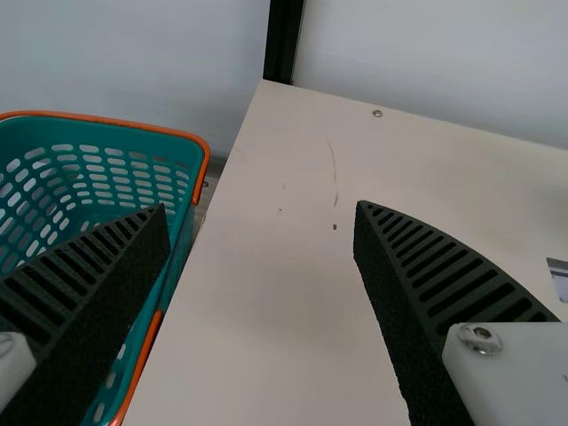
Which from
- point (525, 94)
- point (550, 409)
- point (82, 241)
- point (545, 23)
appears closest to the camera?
point (550, 409)

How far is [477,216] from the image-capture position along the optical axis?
39.3cm

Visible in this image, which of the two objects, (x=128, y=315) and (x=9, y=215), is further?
(x=9, y=215)

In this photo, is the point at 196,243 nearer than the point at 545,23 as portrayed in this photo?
Yes

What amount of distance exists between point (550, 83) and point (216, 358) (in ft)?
1.81

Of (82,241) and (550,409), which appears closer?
(550,409)

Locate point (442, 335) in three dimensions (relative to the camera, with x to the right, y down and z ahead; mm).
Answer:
(33, 27, 72)

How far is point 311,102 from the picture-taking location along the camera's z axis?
1.559ft

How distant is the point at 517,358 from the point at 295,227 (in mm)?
290

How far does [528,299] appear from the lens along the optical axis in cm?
7.6

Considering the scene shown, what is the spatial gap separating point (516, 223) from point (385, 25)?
296 mm

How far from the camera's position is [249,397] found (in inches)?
10.03

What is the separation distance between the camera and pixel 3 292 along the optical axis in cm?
7.9

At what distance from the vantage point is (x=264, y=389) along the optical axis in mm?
259

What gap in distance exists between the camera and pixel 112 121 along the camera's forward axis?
1.545ft

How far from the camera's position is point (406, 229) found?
0.340 feet

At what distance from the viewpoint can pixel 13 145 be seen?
17.11 inches

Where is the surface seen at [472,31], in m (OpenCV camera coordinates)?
(0.243, -0.226, 0.441)

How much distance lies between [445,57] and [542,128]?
20.3 centimetres

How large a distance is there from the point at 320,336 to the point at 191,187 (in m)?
0.21

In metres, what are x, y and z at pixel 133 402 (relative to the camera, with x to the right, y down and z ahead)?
(-0.106, 0.138, 0.242)

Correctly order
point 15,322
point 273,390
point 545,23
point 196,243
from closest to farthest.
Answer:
point 15,322 < point 273,390 < point 196,243 < point 545,23

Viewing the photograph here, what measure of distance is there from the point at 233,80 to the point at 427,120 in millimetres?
304
